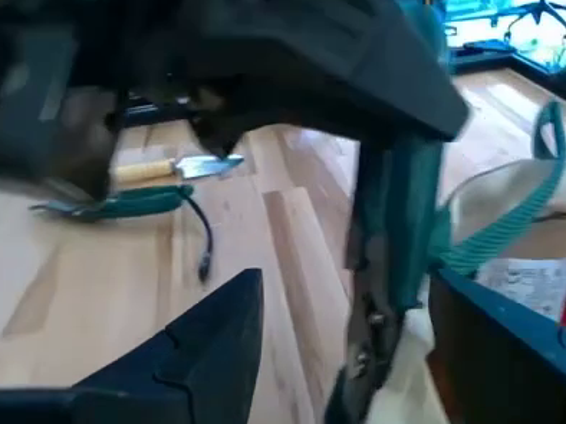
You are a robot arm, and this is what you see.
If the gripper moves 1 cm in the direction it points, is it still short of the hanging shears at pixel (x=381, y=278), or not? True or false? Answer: True.
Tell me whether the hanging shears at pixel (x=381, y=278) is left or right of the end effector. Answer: right
